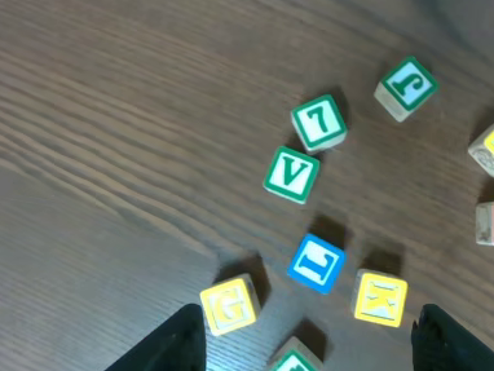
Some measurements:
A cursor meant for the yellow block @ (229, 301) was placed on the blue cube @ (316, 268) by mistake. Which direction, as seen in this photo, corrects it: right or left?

left

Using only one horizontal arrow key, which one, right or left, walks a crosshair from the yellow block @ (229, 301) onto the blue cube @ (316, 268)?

right

